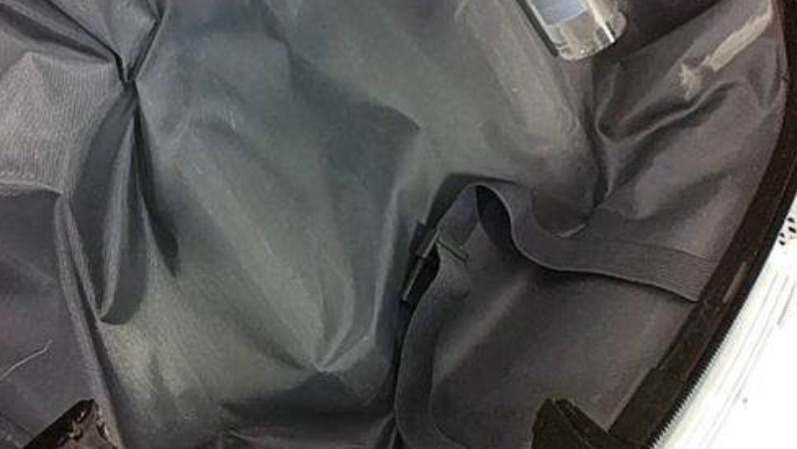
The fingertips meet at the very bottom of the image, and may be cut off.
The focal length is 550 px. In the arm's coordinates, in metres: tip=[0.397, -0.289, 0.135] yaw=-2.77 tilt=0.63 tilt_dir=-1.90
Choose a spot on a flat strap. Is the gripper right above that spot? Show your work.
Flat strap: pixel (555, 246)
Going straight down, the gripper lands at: (202, 307)
Offset right in the image: about 0.155 m
Offset up in the image: about 0.013 m
Image right, in the arm's axes = (cos(yaw), sin(yaw)) = (cos(-2.77), sin(-2.77)) = (-0.932, -0.363)
Image up, in the arm's axes = (-sin(yaw), cos(yaw)) = (0.363, -0.932)
Move = offset right * image right + offset up * image up = 0.155 * (-0.932, -0.363) + 0.013 * (0.363, -0.932) = (-0.140, -0.068) m
Goal = tip + move = (0.397, -0.289) + (-0.140, -0.068) = (0.257, -0.357) m
Distance to move = sqrt((-0.140)^2 + (-0.068)^2) = 0.156 m
Lined up (within 0.02 m)? 0.156 >= 0.02, so no
